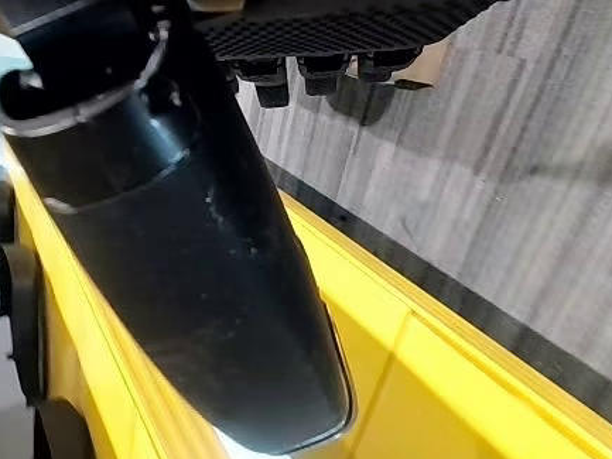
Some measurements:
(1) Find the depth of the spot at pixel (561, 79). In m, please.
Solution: 0.628 m
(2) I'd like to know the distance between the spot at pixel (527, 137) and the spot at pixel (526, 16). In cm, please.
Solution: 18.2 cm
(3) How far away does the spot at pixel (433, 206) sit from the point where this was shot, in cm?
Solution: 77.8 cm
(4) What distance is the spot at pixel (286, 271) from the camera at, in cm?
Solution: 7.1 cm
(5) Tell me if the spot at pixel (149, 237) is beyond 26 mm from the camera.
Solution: yes
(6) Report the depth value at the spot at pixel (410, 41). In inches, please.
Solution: 2.8 in
